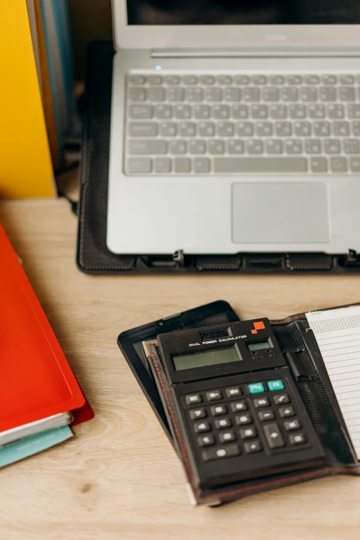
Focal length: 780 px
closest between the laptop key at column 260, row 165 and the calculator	calculator
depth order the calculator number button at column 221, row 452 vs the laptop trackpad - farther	laptop trackpad
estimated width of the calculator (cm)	10.3
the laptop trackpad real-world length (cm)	8.7
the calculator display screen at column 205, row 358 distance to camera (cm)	62.3
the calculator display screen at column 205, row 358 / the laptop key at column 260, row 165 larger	laptop key
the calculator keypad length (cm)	8.2
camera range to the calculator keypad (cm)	59.1
